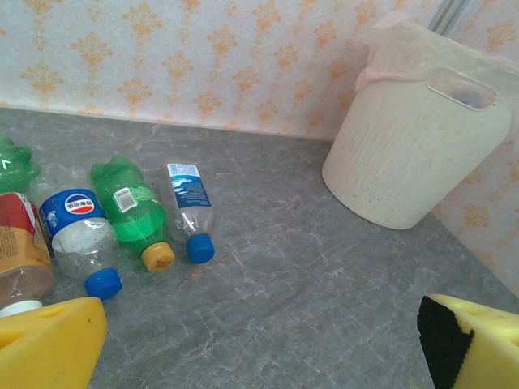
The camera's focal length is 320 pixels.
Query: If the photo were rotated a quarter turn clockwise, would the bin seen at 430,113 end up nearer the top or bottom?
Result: bottom
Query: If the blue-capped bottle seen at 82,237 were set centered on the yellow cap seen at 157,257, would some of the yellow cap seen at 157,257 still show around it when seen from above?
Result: no
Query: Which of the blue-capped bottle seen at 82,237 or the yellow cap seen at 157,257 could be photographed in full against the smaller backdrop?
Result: the yellow cap
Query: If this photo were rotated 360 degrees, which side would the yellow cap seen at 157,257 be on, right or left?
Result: left
